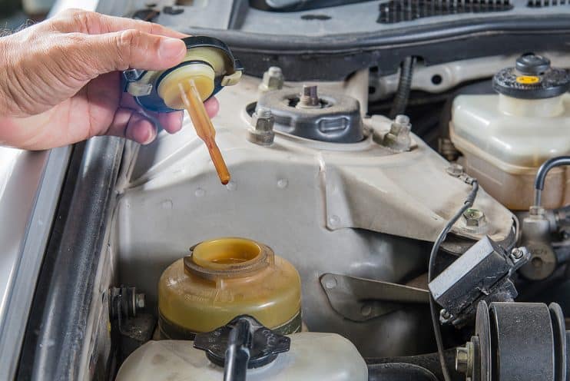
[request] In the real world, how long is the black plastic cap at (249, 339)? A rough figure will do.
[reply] 6 cm
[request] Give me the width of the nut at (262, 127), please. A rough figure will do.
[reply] 2 cm
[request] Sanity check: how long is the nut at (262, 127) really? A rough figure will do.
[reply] 3 cm
